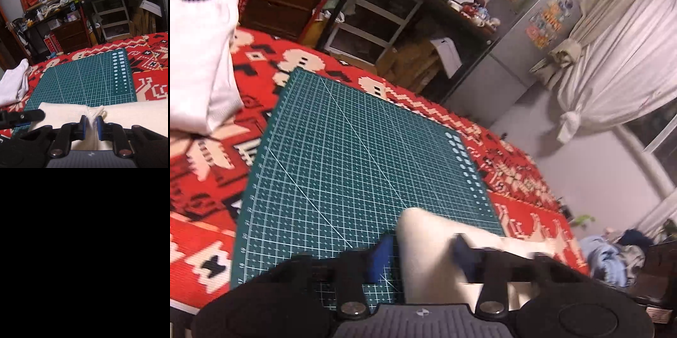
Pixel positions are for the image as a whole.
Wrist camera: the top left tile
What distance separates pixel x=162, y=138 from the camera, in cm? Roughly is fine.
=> 6cm or so.
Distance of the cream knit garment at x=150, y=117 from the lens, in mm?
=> Its depth is about 144mm.
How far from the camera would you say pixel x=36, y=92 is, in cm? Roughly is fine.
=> 35cm from the camera.
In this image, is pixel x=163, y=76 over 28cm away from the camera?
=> No
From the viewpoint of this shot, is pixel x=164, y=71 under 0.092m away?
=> No
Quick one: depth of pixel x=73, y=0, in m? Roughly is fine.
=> The camera is 1.31m from pixel x=73, y=0.
